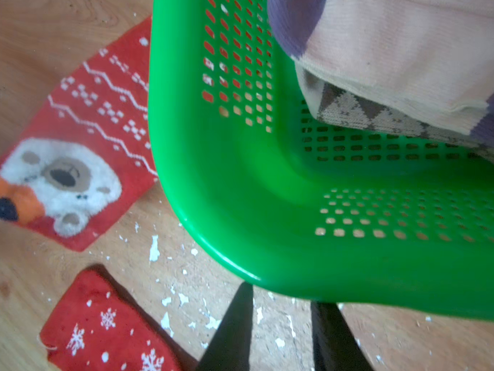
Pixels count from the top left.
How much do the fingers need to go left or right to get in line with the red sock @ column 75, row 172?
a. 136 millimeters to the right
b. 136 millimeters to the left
b. 136 millimeters to the left
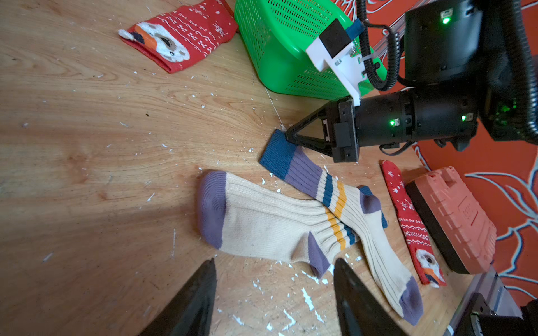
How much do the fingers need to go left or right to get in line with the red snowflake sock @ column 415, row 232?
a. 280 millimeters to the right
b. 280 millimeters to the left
a. 280 millimeters to the right
